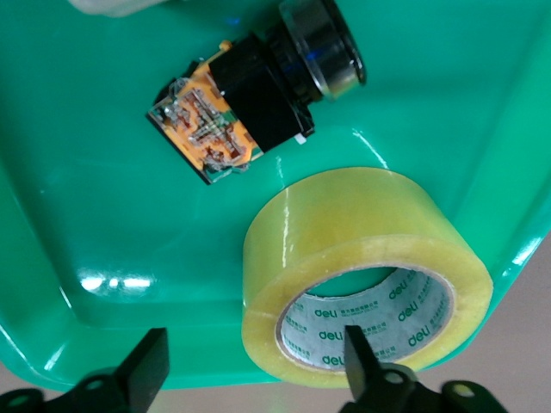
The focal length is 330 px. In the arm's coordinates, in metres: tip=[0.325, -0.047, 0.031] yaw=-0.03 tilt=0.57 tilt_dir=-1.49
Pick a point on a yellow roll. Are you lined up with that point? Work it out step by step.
Yellow roll: pixel (341, 221)
Spot straight below the gripper: (257, 336)
Error right in the picture ≈ 0.037 m
Error up in the picture ≈ 0.066 m
Picture right, in the arm's axes = (cos(yaw), sin(yaw)) = (cos(-0.03), sin(-0.03)) = (1.000, -0.030)
Picture up, in the arm's axes = (-sin(yaw), cos(yaw)) = (0.030, 1.000)
Move = error right * picture right + error up * picture up = 0.037 * (1.000, -0.030) + 0.066 * (0.030, 1.000) = (0.039, 0.065) m
Goal = tip + move = (0.325, -0.047) + (0.039, 0.065) = (0.364, 0.018) m
Distance to move = sqrt(0.039^2 + 0.065^2) = 0.076 m
Lined up (within 0.02 m)? 0.076 >= 0.02, so no
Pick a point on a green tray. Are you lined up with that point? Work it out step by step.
Green tray: pixel (119, 245)
Spot straight below the gripper: (257, 336)
Error right in the picture ≈ -0.066 m
Error up in the picture ≈ 0.035 m
Picture right, in the arm's axes = (cos(yaw), sin(yaw)) = (cos(-0.03), sin(-0.03)) = (1.000, -0.030)
Picture up, in the arm's axes = (-sin(yaw), cos(yaw)) = (0.030, 1.000)
Move = error right * picture right + error up * picture up = -0.066 * (1.000, -0.030) + 0.035 * (0.030, 1.000) = (-0.065, 0.037) m
Goal = tip + move = (0.325, -0.047) + (-0.065, 0.037) = (0.260, -0.010) m
Distance to move = sqrt((-0.065)^2 + 0.037^2) = 0.075 m
Lined up (within 0.02 m)? 0.075 >= 0.02, so no
